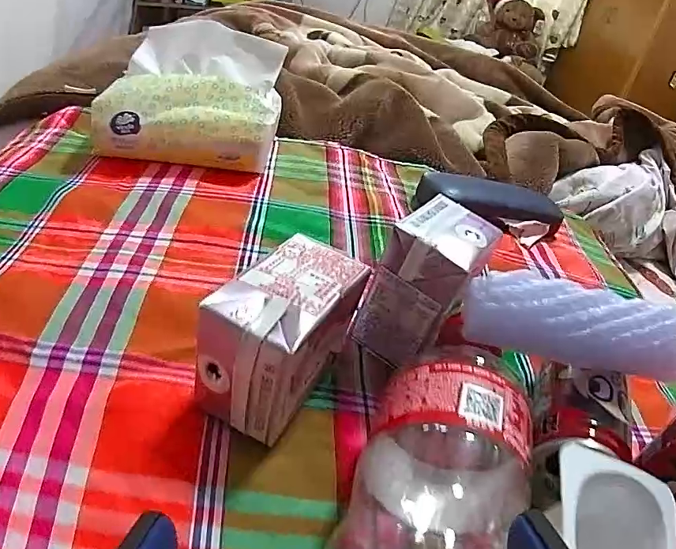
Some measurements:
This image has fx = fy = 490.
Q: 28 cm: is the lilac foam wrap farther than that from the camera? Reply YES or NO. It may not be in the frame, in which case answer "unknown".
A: NO
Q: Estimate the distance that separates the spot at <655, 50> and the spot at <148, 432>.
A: 234.2 cm
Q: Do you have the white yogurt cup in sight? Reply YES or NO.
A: YES
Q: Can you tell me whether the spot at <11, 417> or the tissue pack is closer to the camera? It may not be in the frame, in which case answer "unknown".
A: the spot at <11, 417>
